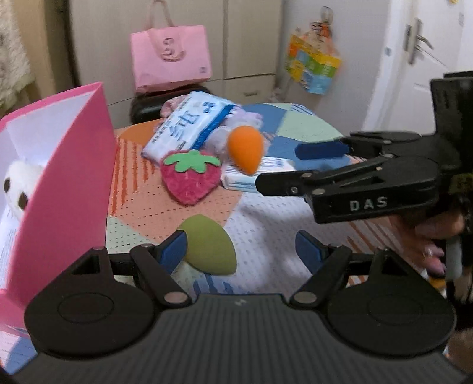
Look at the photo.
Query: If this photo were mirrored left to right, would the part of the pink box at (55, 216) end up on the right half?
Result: yes
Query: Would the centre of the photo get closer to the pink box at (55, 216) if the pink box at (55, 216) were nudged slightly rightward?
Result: yes
